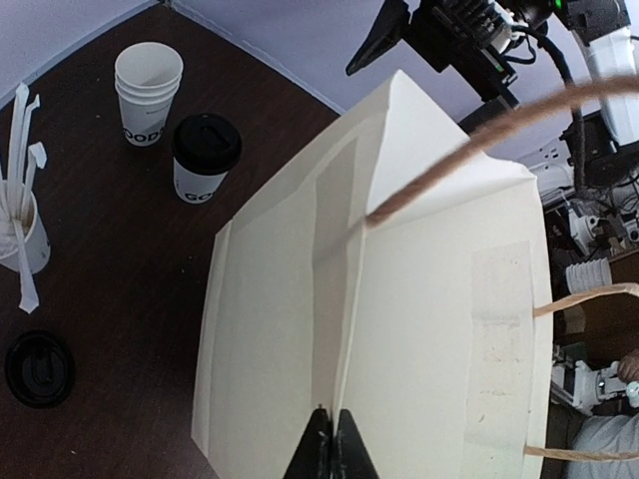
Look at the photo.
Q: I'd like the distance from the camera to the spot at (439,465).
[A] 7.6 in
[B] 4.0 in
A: [A] 7.6 in
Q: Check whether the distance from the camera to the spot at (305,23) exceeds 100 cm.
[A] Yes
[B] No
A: [B] No
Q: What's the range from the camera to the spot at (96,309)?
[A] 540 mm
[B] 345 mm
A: [B] 345 mm
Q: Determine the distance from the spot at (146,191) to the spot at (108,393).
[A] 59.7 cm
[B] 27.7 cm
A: [B] 27.7 cm
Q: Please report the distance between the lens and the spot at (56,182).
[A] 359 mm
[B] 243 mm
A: [A] 359 mm
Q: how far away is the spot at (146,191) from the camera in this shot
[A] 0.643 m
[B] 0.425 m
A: [B] 0.425 m
